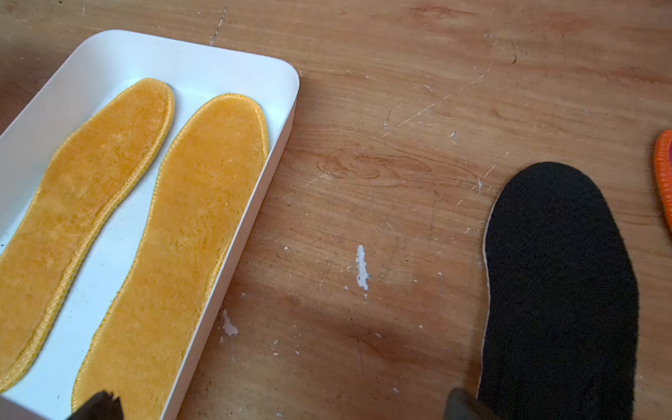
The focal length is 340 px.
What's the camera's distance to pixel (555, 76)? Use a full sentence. The camera depth at pixel (555, 76) is 31.9 centimeters.
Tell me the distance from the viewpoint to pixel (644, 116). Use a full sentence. The estimated depth of pixel (644, 116) from the camera is 30.1 centimeters.
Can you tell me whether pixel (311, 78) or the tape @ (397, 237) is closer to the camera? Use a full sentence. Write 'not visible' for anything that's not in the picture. not visible
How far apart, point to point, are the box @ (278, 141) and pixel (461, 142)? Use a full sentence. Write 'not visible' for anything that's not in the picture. The distance from the box @ (278, 141) to pixel (461, 142) is 14.3 centimeters.
